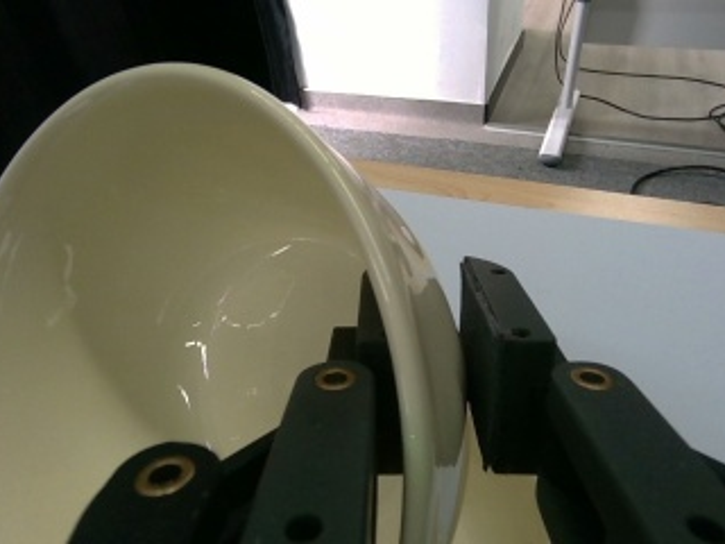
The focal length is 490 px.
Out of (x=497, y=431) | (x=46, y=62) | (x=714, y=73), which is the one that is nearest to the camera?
(x=497, y=431)

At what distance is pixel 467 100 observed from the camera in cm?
182.8

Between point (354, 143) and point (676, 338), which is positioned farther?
point (354, 143)

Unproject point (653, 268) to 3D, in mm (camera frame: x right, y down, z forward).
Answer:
(201, -2, 327)

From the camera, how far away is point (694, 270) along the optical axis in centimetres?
32.1

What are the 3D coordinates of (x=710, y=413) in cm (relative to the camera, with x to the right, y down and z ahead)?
(18.4, 7.5, 24.8)

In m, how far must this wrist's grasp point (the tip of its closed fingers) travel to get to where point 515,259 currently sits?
0.256

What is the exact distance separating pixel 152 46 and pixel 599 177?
1.429 m

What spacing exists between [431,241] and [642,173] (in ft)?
4.774

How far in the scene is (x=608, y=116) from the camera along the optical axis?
1796 mm

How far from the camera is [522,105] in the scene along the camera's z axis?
1.903 meters

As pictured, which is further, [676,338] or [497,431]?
[676,338]

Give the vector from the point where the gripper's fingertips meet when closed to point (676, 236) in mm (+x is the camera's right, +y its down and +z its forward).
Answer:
(215, -32, 236)

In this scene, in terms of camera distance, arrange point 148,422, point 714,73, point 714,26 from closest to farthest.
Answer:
point 148,422
point 714,26
point 714,73

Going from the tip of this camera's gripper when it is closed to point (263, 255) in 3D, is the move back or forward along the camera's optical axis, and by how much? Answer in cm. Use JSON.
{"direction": "forward", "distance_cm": 6.6}

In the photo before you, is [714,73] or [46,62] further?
[714,73]

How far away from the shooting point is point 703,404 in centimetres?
25.2

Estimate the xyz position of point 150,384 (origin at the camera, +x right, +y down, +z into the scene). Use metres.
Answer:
(-0.075, 0.040, 0.180)

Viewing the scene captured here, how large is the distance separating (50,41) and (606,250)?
145.7 cm

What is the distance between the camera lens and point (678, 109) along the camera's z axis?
1777mm

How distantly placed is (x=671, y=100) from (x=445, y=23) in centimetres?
94.5

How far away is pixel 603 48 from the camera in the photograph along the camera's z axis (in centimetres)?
225.4

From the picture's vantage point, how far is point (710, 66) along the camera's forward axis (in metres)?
1.994

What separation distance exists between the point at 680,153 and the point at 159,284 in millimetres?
1848

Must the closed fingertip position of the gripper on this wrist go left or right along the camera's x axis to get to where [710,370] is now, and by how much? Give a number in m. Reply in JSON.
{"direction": "right", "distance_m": 0.182}

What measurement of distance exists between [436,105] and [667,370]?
5.761 feet

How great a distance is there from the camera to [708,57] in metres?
2.055
